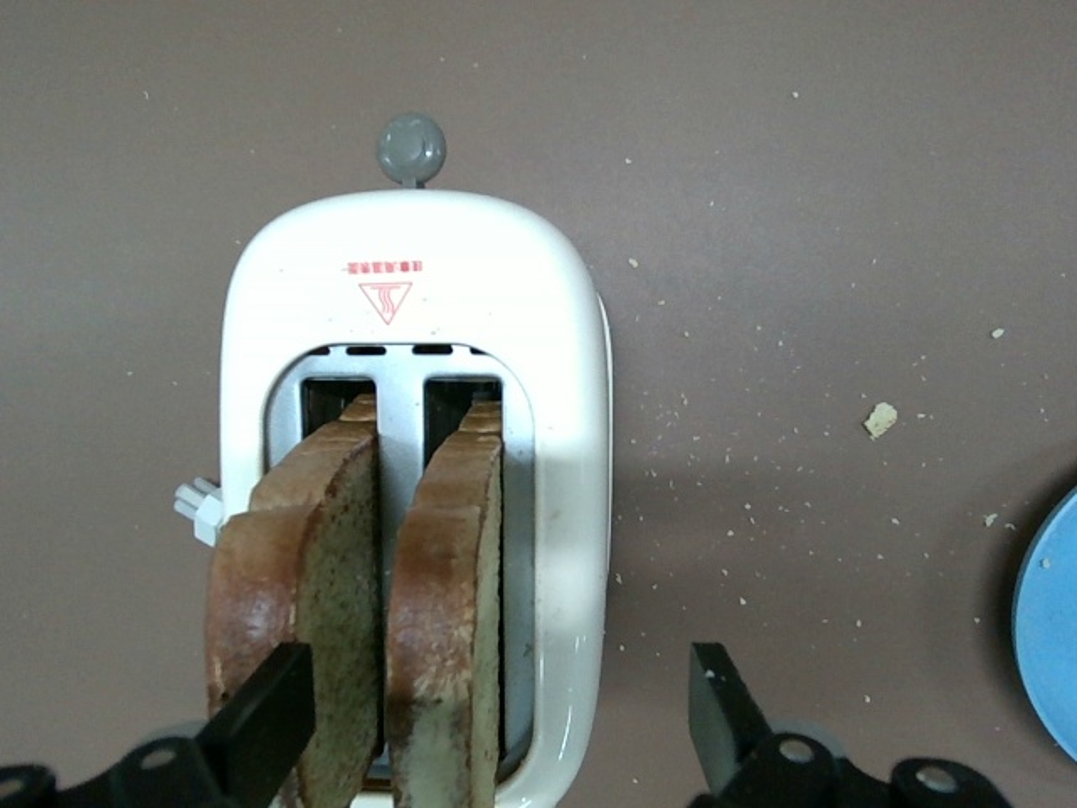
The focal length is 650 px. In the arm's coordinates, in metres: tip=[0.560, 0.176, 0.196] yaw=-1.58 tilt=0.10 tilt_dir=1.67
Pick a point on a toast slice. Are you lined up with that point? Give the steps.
Toast slice: pixel (297, 564)
Where the gripper would land: (502, 657)
Gap right in the image: about -0.045 m
Gap up in the image: about 0.029 m
Image right, in the arm's axes = (cos(yaw), sin(yaw)) = (cos(-1.58), sin(-1.58)) = (-0.009, -1.000)
Image up, in the arm's axes = (-sin(yaw), cos(yaw)) = (1.000, -0.009)
Move = gap right * image right + gap up * image up = -0.045 * (-0.009, -1.000) + 0.029 * (1.000, -0.009) = (0.029, 0.045) m
Goal = tip + move = (0.560, 0.176) + (0.029, 0.045) = (0.589, 0.221) m
Length of the move = sqrt(0.029^2 + 0.045^2) = 0.054 m
Lined up (within 0.02 m)? 0.054 >= 0.02, so no
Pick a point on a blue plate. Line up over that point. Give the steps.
Blue plate: pixel (1045, 605)
Where the gripper would land: (502, 657)
Gap right in the image: about 0.257 m
Gap up in the image: about -0.064 m, ignoring height (the point only appears above the landing spot because of the viewpoint)
Image right, in the arm's axes = (cos(yaw), sin(yaw)) = (cos(-1.58), sin(-1.58)) = (-0.009, -1.000)
Image up, in the arm's axes = (-sin(yaw), cos(yaw)) = (1.000, -0.009)
Move = gap right * image right + gap up * image up = 0.257 * (-0.009, -1.000) + (-0.064) * (1.000, -0.009) = (-0.066, -0.256) m
Goal = tip + move = (0.560, 0.176) + (-0.066, -0.256) = (0.494, -0.080) m
Length of the move = sqrt((-0.066)^2 + (-0.256)^2) = 0.264 m
Lined up before the move (within 0.02 m)? 0.264 >= 0.02, so no
